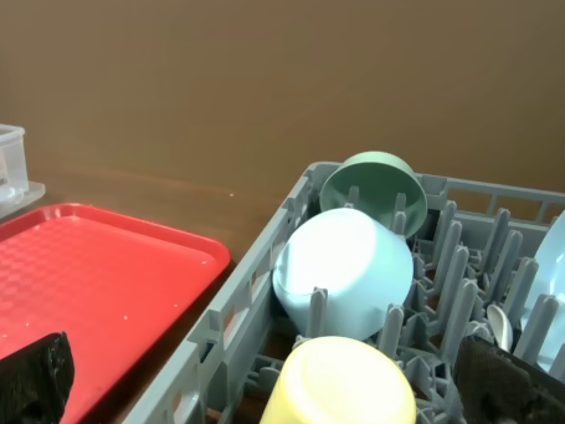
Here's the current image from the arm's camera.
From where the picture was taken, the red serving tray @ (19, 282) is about 16 in away.
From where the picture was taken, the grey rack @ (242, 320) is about 12 in away.
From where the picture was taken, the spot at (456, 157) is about 22 in away.
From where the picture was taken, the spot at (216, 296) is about 10 in away.
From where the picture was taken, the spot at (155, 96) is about 26 in away.
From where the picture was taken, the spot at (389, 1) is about 20 in away.
